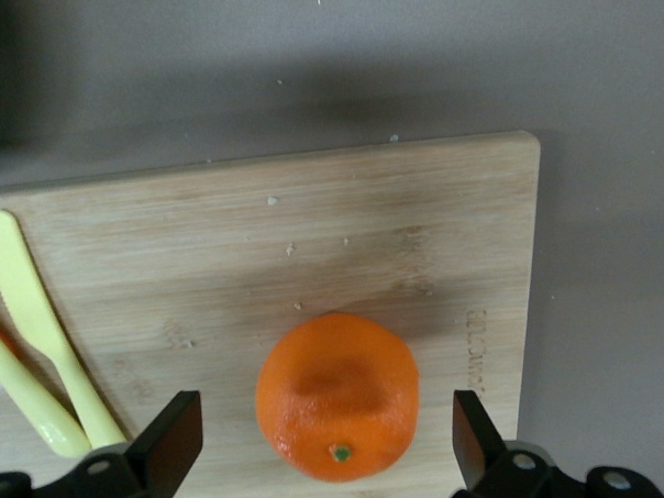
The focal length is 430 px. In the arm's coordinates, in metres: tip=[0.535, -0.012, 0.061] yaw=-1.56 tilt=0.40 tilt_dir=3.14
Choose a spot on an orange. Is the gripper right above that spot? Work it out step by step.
Orange: at (336, 397)
Spot straight below the gripper: (329, 387)
Offset right in the picture ≈ 0.003 m
Offset up in the picture ≈ -0.003 m
Picture right, in the arm's axes = (cos(yaw), sin(yaw)) = (cos(-1.56), sin(-1.56)) = (0.011, -1.000)
Picture up, in the arm's axes = (-sin(yaw), cos(yaw)) = (1.000, 0.011)
Move = offset right × picture right + offset up × picture up = 0.003 × (0.011, -1.000) + (-0.003) × (1.000, 0.011) = (-0.003, -0.003) m
Target = tip + move = (0.535, -0.012) + (-0.003, -0.003) = (0.532, -0.015) m
Distance to move = √((-0.003)² + (-0.003)²) = 0.004 m
Lined up (within 0.02 m)? 0.004 < 0.02, so yes
